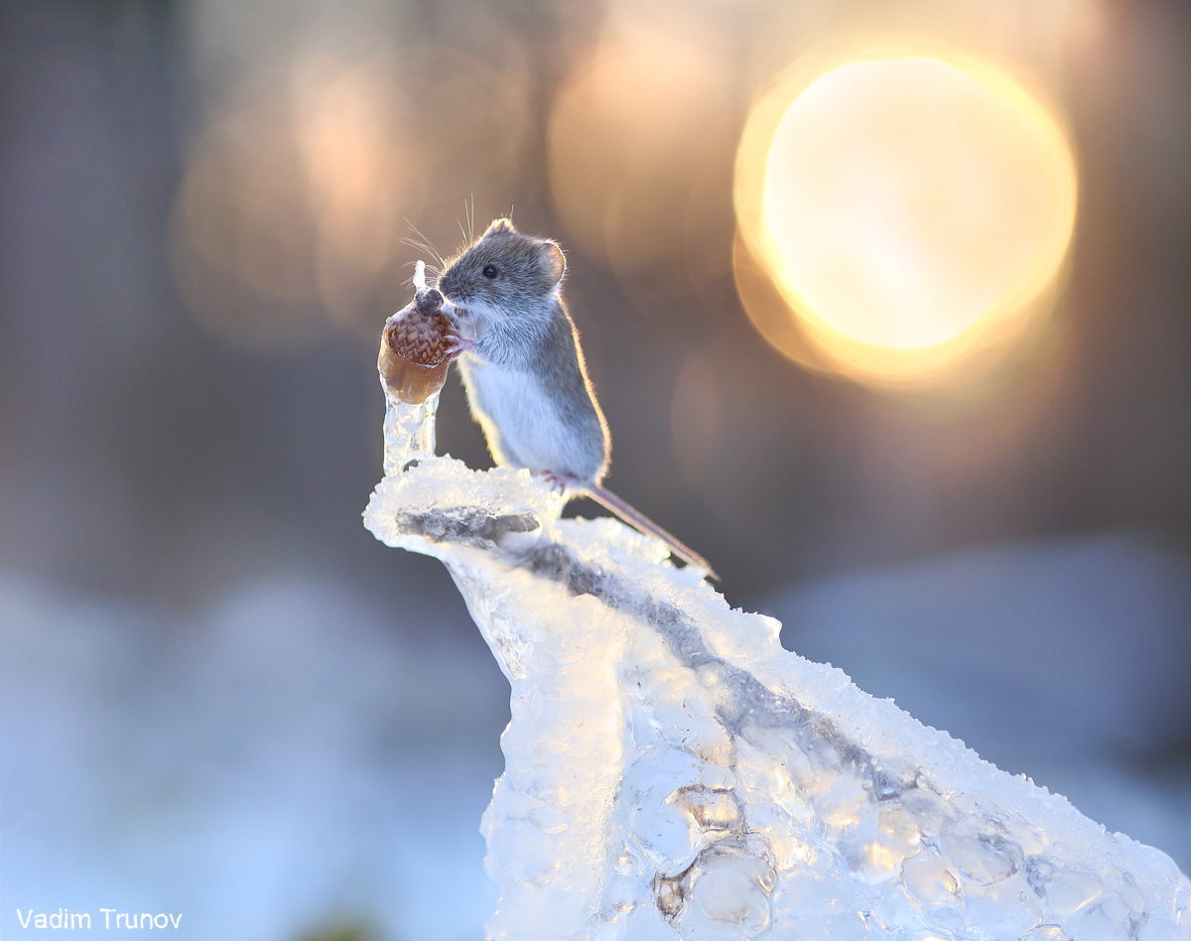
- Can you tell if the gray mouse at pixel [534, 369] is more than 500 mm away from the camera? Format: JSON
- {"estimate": false}
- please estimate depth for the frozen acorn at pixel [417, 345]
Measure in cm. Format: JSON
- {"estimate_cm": 26.1}
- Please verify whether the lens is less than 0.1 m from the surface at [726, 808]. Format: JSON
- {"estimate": false}
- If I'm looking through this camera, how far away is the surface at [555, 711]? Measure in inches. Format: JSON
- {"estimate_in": 9.0}
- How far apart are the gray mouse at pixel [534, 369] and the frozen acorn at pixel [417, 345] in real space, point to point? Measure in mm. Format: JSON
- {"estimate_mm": 77}
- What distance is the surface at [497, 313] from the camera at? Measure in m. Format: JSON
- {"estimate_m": 0.345}
